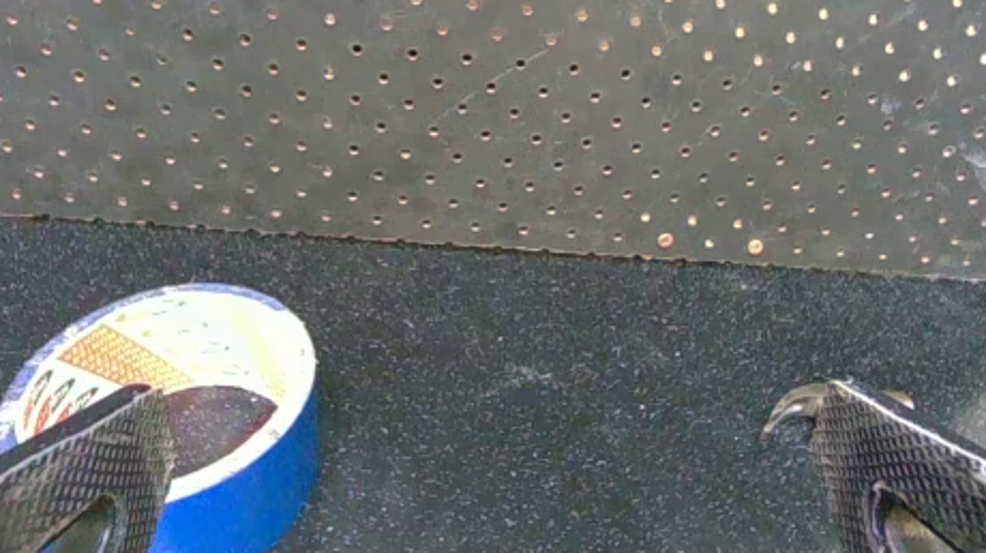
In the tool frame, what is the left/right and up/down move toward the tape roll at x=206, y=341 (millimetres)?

left by 108 mm, then down by 100 mm

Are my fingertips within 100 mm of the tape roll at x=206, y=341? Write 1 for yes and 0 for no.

0

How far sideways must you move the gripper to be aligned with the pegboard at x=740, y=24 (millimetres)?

right by 107 mm

